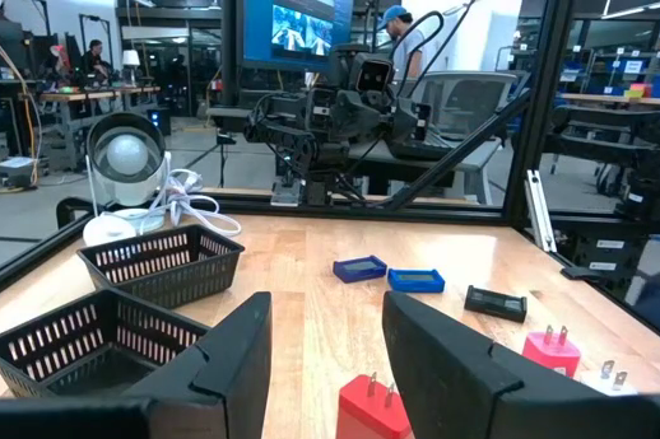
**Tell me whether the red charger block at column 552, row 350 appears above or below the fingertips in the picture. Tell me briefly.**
In the picture, the red charger block at column 552, row 350 is below the fingertips.

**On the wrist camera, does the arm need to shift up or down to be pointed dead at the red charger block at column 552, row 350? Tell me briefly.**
Down, as the camera sees it.

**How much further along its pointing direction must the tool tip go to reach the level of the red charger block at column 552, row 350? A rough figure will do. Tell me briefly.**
7 inches ahead.

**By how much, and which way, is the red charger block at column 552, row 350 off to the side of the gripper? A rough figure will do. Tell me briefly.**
About 8 inches right, I think.

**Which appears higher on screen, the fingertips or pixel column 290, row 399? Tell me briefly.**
In the shot, the fingertips appear higher than pixel column 290, row 399.

